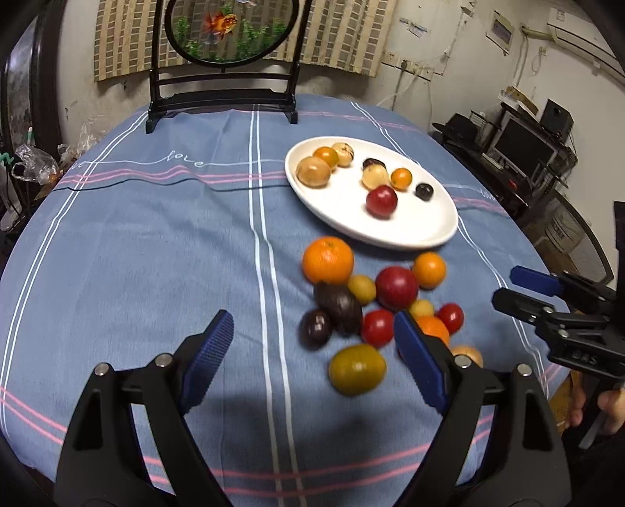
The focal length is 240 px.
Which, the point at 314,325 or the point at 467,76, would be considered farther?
the point at 467,76

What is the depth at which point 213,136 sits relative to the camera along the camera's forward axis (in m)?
0.377

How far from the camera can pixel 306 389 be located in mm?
151

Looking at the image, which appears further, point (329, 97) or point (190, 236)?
point (329, 97)

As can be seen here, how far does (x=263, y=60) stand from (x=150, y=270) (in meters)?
1.140

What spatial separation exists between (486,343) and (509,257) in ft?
0.637

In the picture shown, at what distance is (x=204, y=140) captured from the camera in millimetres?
368

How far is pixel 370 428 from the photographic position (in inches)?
5.27

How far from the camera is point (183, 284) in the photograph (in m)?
0.188

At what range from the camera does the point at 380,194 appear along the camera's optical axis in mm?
273

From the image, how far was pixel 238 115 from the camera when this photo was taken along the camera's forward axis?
47.5cm

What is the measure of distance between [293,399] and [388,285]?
0.120 meters

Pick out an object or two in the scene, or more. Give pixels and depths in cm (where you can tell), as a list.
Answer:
- monitor (524, 148)
- yellow-green fruit (356, 369): 14.2 cm
- black stand (223, 90): 45.3 cm
- dark avocado (338, 306): 16.8 cm
- red apple (397, 288): 19.3 cm
- white plate (414, 230): 29.3 cm

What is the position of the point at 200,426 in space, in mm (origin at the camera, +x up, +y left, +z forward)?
(-121, 76, 115)

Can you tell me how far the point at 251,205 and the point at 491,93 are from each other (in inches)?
71.95

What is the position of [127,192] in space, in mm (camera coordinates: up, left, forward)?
(73, 244, 241)

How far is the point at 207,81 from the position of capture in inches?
34.52

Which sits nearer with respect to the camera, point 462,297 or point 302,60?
point 462,297
